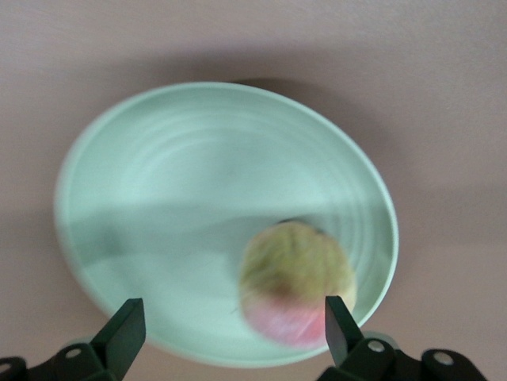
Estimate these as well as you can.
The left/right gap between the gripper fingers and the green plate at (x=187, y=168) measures 3.4 cm left.
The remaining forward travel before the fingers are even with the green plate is 4.9 cm.
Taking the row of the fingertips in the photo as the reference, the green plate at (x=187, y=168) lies above it.
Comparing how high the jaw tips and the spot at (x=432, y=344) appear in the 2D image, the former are higher.
